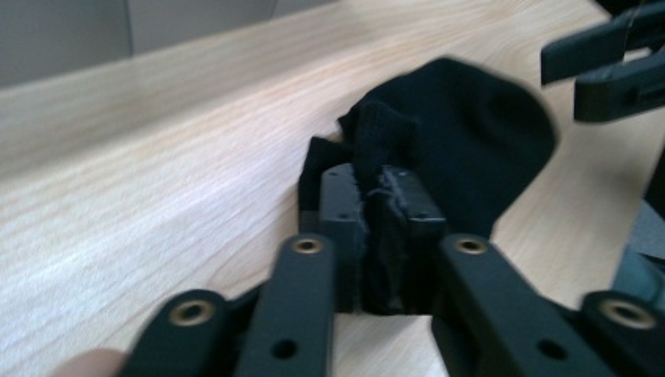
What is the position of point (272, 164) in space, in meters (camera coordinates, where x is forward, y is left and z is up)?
(0.143, 0.025, 0.010)

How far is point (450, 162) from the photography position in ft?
0.474

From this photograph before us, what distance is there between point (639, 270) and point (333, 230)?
380 mm

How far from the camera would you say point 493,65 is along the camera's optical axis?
0.251 m

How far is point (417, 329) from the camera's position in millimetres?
131

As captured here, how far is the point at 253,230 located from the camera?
0.127 meters

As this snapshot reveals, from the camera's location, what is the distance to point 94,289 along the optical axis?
0.331 feet

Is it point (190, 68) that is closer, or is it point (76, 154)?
point (76, 154)

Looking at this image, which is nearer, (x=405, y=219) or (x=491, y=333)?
(x=491, y=333)

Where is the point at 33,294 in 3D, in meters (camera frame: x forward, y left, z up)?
(0.095, 0.084, -0.030)

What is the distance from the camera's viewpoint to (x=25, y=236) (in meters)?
0.101

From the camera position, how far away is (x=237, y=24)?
6.60 inches

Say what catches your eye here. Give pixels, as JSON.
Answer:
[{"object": "black sock", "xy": [463, 148]}]

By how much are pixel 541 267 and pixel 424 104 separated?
0.103m

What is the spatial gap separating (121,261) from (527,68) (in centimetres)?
30.2

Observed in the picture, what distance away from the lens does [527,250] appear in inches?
6.83

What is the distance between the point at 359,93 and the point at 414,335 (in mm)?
121

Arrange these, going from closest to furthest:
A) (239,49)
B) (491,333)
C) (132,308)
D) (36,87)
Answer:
(491,333)
(132,308)
(36,87)
(239,49)
